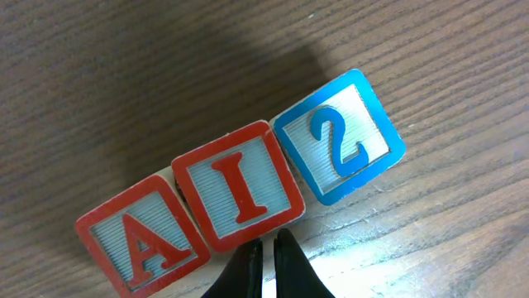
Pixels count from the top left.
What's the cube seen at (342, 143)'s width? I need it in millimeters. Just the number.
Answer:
29
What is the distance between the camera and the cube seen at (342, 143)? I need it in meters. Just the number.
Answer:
0.076
